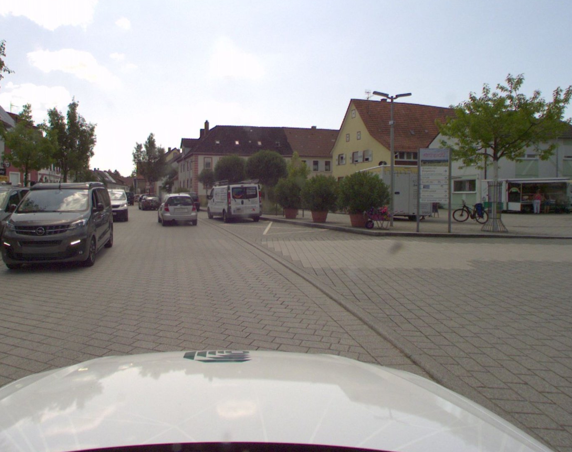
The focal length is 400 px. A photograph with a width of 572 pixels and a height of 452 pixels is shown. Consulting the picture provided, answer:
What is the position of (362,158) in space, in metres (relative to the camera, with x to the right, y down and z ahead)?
(8.28, -7.86, 48.79)

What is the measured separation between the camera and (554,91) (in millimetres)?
13782

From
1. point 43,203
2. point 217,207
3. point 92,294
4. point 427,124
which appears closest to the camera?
point 92,294

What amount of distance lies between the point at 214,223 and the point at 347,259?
40.3 feet

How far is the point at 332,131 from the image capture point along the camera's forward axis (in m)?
66.5

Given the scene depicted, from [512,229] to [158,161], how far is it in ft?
155

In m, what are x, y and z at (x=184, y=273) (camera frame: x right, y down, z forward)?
(-2.12, 0.95, 8.05)

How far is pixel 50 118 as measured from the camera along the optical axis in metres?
20.3

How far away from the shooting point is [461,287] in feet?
23.7

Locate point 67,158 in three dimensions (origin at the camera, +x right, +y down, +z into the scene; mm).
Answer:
(-11888, -3576, 19826)

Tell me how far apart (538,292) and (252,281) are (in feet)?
14.4

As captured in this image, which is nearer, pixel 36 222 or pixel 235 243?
pixel 36 222

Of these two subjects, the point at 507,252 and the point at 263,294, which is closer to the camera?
the point at 263,294

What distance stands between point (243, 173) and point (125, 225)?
14571 mm

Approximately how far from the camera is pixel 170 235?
15587 millimetres

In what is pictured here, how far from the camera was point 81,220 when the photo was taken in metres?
8.41

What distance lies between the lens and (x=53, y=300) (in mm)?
5774

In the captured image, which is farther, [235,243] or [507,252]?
[235,243]

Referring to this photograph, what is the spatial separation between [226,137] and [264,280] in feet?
176

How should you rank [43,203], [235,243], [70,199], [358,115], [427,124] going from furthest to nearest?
[427,124]
[358,115]
[235,243]
[70,199]
[43,203]

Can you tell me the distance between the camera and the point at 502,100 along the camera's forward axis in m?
15.0

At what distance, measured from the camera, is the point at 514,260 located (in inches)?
396

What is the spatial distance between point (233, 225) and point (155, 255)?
942cm
